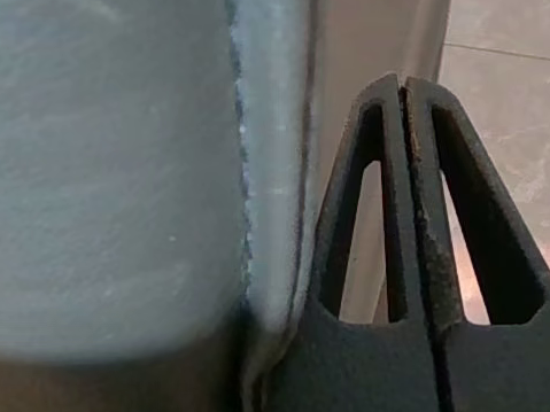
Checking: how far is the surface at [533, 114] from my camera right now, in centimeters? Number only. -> 117.0
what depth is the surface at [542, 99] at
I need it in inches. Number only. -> 47.1
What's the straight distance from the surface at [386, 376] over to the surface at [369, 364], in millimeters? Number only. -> 2
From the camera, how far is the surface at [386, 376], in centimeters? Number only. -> 7.7
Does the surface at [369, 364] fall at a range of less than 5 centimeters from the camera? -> nope
